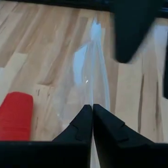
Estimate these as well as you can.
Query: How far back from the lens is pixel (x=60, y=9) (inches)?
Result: Roughly 19.4 inches from the viewpoint.
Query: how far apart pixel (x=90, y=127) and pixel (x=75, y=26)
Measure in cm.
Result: Roughly 42.3 centimetres in a straight line.
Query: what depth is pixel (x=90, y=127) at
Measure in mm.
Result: That's 71 millimetres.
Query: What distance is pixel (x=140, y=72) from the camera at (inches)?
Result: Estimated at 14.2 inches.
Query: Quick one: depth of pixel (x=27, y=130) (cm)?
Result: Approximately 25.1 centimetres.
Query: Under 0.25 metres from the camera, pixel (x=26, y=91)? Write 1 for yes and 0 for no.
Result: 0
